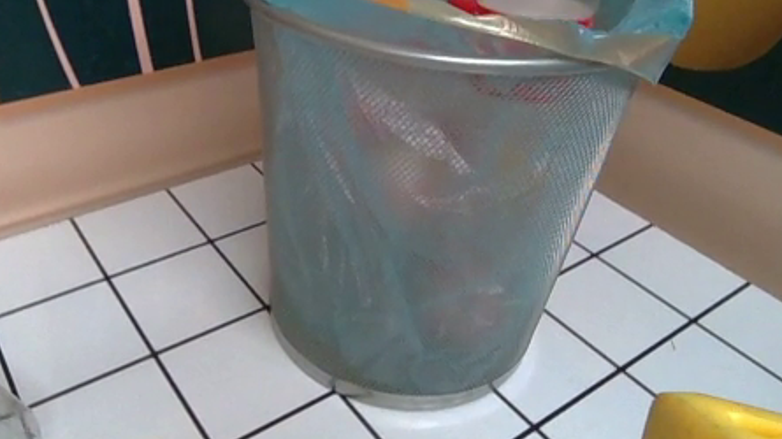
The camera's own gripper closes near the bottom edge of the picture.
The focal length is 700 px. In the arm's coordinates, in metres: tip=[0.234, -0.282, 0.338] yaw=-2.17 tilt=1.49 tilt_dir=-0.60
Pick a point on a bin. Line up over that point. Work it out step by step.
Bin: at (427, 185)
Going straight down, the gripper lands: below the picture
Offset right in the picture ≈ 0.073 m
Offset up in the picture ≈ 0.257 m
Picture right, in the arm's axes = (cos(yaw), sin(yaw)) = (cos(-2.17), sin(-2.17)) = (-0.564, -0.826)
Picture up, in the arm's axes = (-sin(yaw), cos(yaw)) = (0.826, -0.564)
Move = offset right · picture right + offset up · picture up = 0.073 · (-0.564, -0.826) + 0.257 · (0.826, -0.564) = (0.171, -0.205) m
New position = tip + move = (0.234, -0.282) + (0.171, -0.205) = (0.405, -0.487) m
Distance to move = √(0.171² + (-0.205)²) = 0.267 m
Lined up already (within 0.02 m)? 0.267 ≥ 0.02, so no
